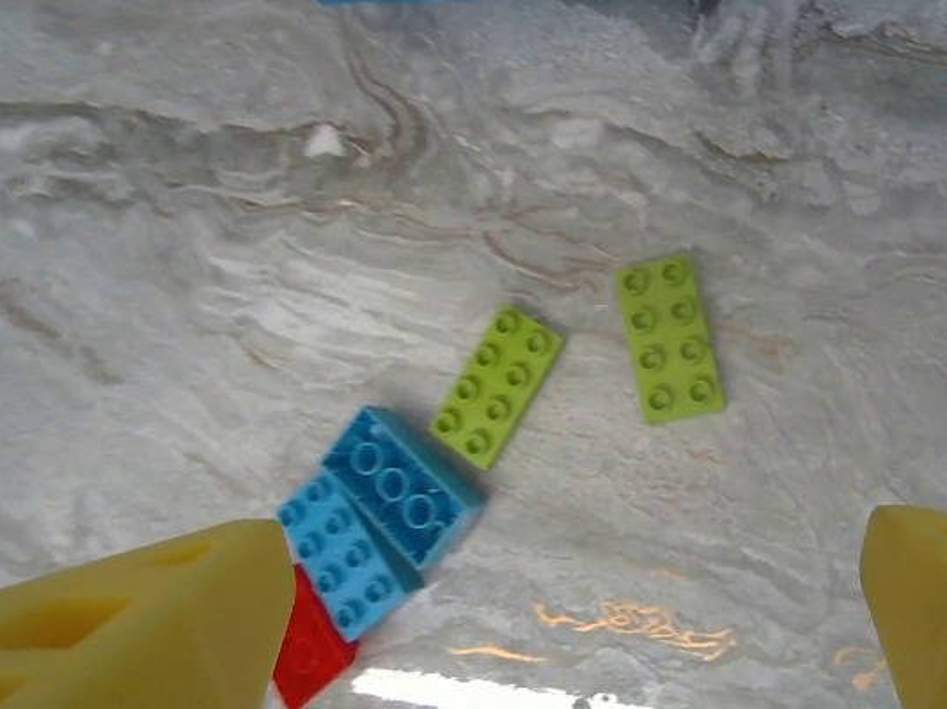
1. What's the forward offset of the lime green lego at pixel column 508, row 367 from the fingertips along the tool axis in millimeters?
About 178 mm along the axis.
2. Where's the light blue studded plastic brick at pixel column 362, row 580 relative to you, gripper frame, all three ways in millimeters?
Go 83 mm to the left, 154 mm down and 131 mm forward.
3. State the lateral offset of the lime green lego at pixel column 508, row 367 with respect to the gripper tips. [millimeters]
Close to 25 mm to the left.
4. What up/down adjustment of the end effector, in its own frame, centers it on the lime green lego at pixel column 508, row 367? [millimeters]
The gripper's vertical error to the lime green lego at pixel column 508, row 367, expressed in its own frame, is 83 mm down.
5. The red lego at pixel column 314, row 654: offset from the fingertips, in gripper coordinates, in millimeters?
The hand-frame displacement from the fingertips to the red lego at pixel column 314, row 654 is 101 mm to the left, 177 mm down and 115 mm forward.
